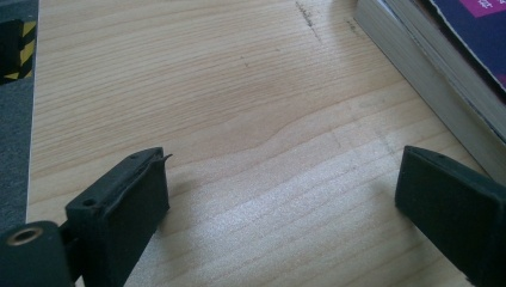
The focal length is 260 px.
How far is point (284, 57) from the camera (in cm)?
13.4
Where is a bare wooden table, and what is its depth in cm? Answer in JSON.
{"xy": [239, 120], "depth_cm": 11.8}
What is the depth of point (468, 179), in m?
0.06
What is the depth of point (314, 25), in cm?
14.4
